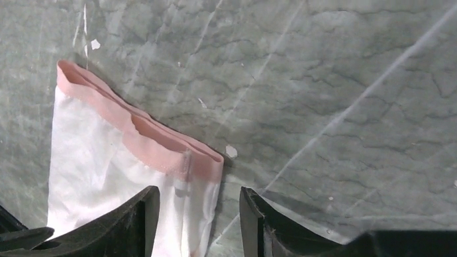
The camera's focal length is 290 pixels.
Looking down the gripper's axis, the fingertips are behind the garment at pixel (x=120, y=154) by 42 millimeters.
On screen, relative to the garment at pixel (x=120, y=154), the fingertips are lower.
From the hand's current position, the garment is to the left.
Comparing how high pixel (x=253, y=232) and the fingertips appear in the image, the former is lower.
